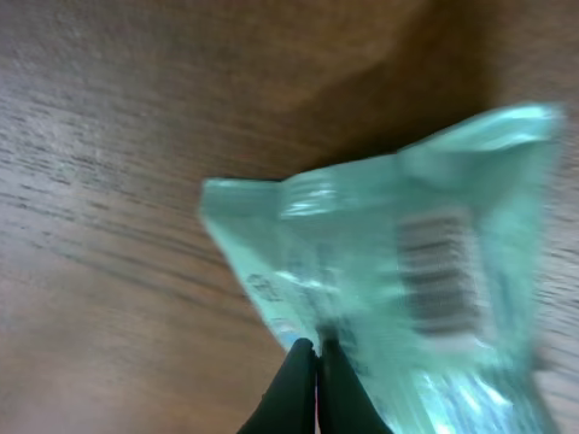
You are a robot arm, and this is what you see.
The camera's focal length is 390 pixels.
Q1. How far from the spot at x=410, y=177 is the spot at x=432, y=70, in centimeters?
A1. 2.5 centimeters

Q2. Is the spot at x=159, y=301 more in the foreground than the spot at x=232, y=142?
A2. no

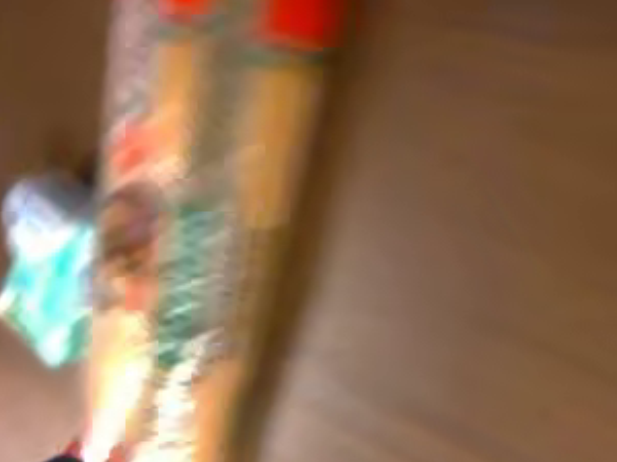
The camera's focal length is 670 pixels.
Q3. How far from the spot at x=548, y=165 is the spot at x=258, y=261, in centimeters?
A3. 11.2 centimeters

Q4. Is the spot at x=258, y=261 more in the foreground than the spot at x=498, y=356?
A4. no

